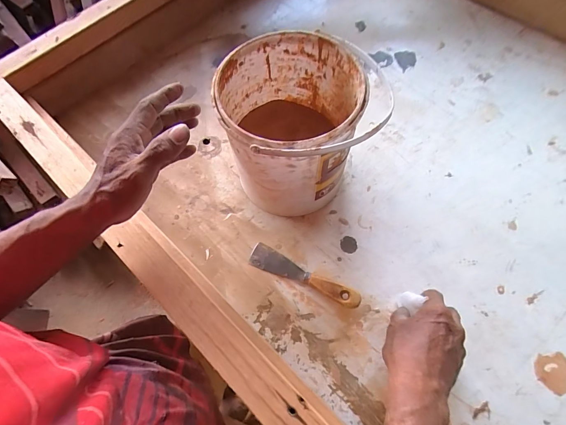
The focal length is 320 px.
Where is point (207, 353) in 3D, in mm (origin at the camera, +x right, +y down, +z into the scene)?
(-81, 151, 340)

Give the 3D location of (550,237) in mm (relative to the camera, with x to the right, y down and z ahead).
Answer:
(401, 37, 475)

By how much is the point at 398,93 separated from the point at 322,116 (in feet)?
0.634

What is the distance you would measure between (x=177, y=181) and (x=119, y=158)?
0.765ft

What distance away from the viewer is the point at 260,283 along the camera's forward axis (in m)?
0.467

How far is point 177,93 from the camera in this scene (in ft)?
1.194

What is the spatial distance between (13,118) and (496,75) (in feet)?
2.736

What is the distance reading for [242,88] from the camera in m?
0.447

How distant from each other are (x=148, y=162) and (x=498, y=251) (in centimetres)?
49.1

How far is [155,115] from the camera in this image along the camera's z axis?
1.152 ft

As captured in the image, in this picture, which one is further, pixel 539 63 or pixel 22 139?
pixel 539 63

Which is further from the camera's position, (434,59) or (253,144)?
(434,59)

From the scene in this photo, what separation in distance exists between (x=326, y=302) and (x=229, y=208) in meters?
0.211

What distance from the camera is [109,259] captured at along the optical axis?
52.92 inches

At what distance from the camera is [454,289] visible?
454 mm

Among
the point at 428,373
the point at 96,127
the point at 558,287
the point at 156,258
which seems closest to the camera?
the point at 428,373

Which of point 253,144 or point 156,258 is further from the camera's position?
point 156,258

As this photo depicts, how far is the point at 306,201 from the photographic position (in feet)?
1.537

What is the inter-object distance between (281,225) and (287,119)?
6.67 inches

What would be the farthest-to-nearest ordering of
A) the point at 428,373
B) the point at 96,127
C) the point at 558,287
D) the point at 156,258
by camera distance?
the point at 96,127
the point at 558,287
the point at 156,258
the point at 428,373

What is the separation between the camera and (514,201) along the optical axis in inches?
19.75

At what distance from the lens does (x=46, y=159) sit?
444mm

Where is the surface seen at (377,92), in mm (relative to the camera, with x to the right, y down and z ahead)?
(185, -236, 622)
